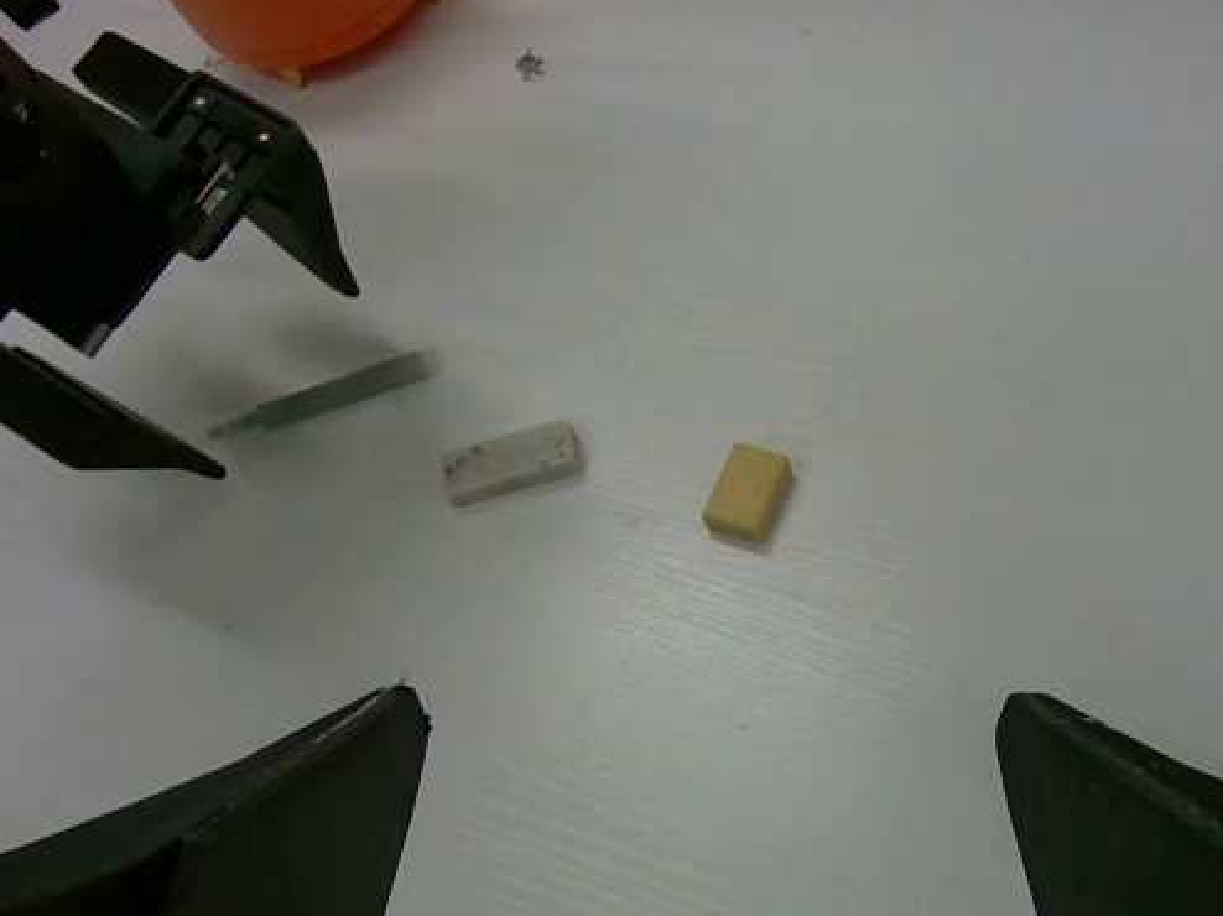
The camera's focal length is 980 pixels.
the orange organizer vs the yellow eraser near (753, 481) nearer = yellow eraser
the yellow eraser near (753, 481) estimated length (centimetres) = 3.4
distance from camera to the pale eraser near (533, 456) (centimetres) = 37.5
the yellow eraser near (753, 481) grip opening (centimetres) = 2.4
